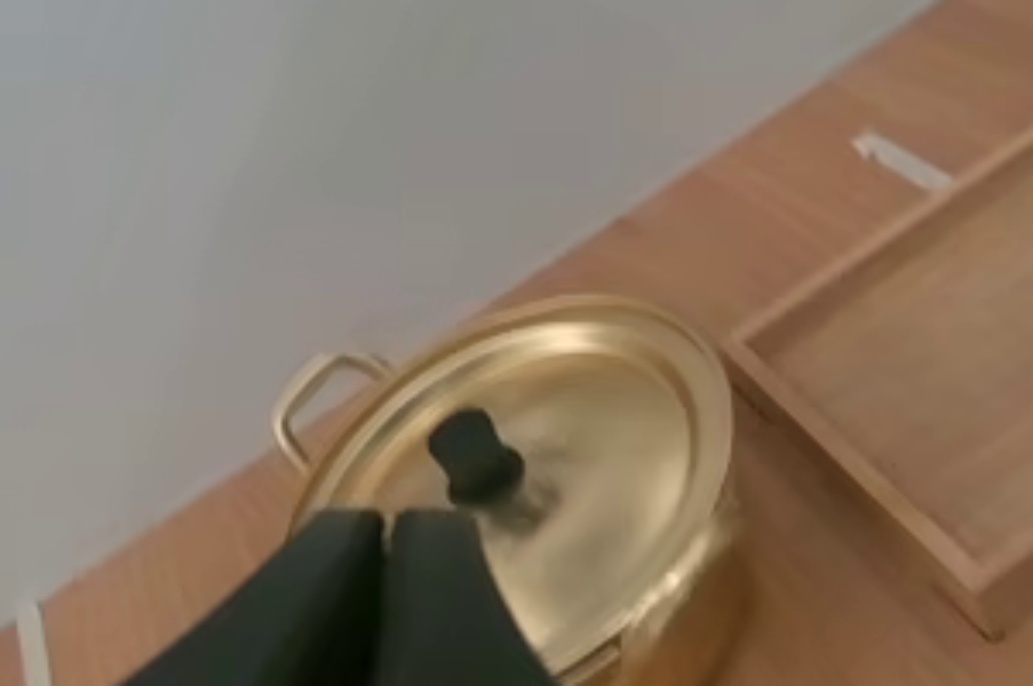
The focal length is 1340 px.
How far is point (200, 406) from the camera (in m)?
0.623
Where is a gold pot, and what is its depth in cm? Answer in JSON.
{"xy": [567, 416], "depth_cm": 45.8}
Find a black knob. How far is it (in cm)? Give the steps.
Location: (485, 468)
Opposite edges: (440, 422), (502, 496)
Size in pixels = √((502 - 440)² + (496 - 422)²) = 97 px
Actual size ≈ 3.1 cm
Depth = focal length × actual size / size in pixels = 1340 × 3.1 / 97 = 42.8 cm
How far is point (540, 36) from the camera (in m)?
0.612
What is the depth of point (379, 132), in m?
0.600
